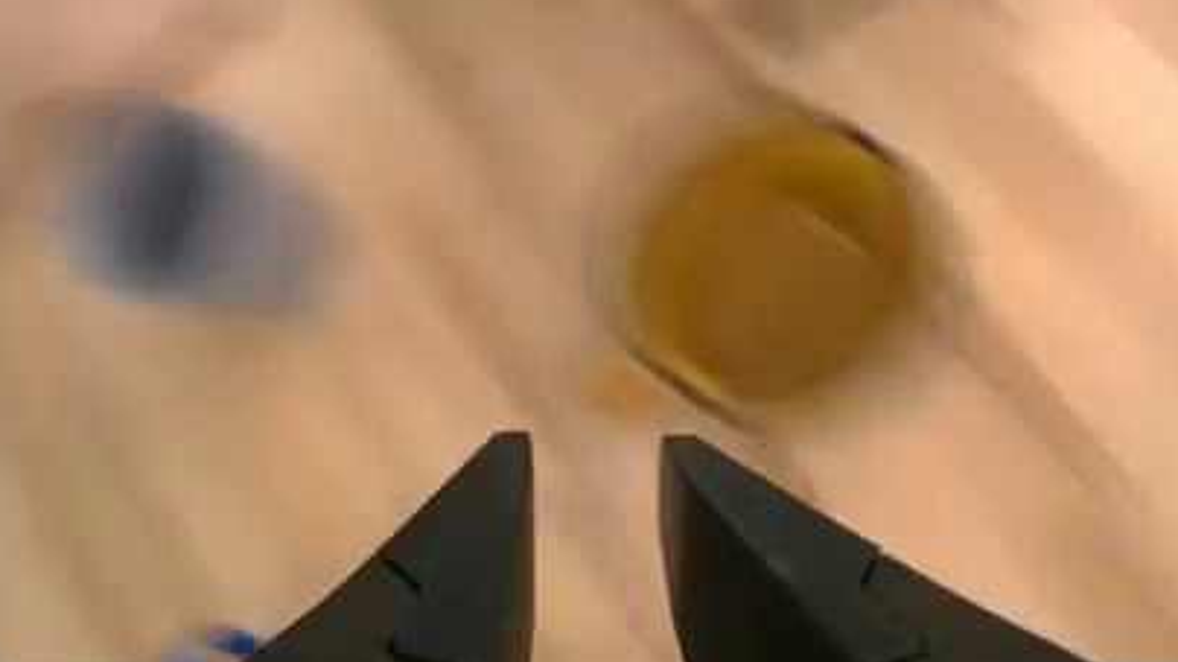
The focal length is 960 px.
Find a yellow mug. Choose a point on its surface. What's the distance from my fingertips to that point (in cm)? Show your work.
Where the fingertips would meet: at (624, 479), depth ≈ 10.9 cm
Yellow mug: at (768, 261), depth ≈ 41.8 cm
Ahead = object depth − fingertip depth = 41.8 − 10.9 = 30.9 cm
Right of the fingertips ≈ 9.3 cm
Down from the fingertips ≈ -4.3 cm
Straight-line distance = √(ahead² + right² + down²) = √(30.9² + 9.3² + (-4.3)²) = 32.6 cm
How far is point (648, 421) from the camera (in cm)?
42.0
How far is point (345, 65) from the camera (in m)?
0.48
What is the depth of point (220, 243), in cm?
39.5
